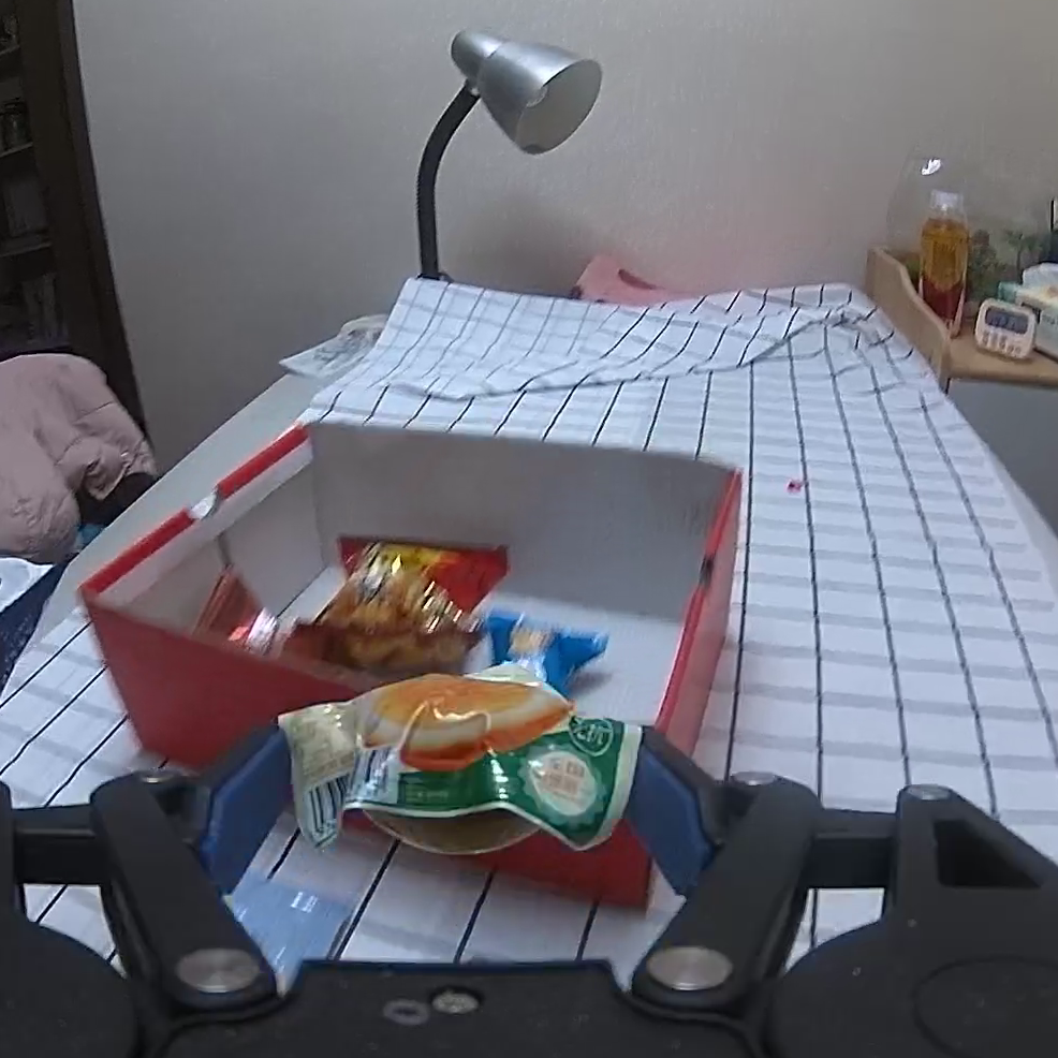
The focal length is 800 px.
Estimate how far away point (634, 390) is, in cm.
82.2
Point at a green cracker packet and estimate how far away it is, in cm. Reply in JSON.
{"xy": [459, 764], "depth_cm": 12.5}
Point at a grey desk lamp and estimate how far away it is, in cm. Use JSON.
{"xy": [537, 91], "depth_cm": 76.0}
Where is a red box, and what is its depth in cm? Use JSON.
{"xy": [620, 542], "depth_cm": 46.1}
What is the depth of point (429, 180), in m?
0.963
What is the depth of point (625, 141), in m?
1.027
